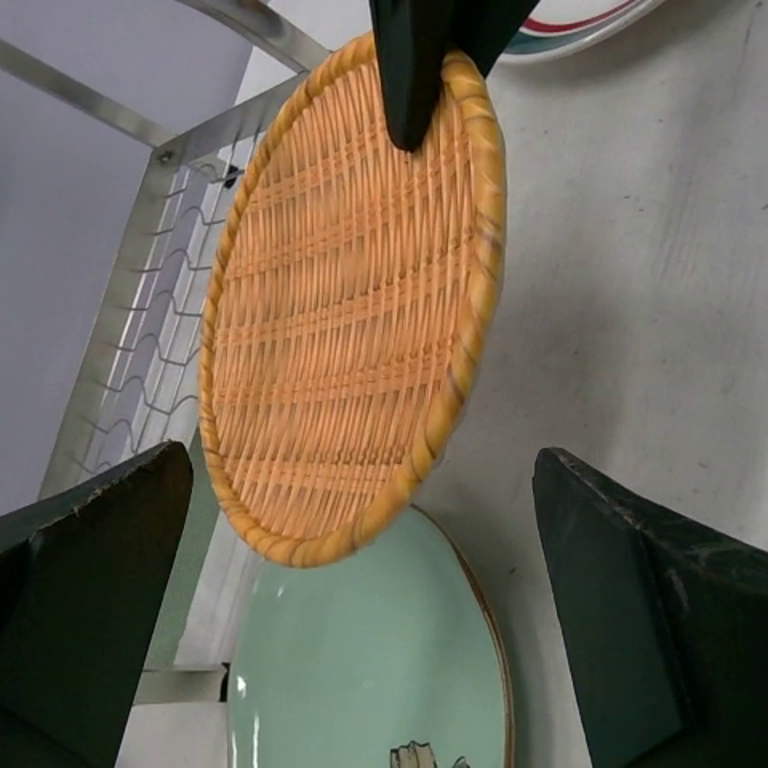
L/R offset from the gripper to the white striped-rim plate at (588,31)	0.098m right.
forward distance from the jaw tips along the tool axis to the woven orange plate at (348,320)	0.066m.
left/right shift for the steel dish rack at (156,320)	0.190m left.
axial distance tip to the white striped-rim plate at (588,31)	0.226m.
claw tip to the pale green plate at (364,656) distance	0.195m.
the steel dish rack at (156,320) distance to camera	0.536m.
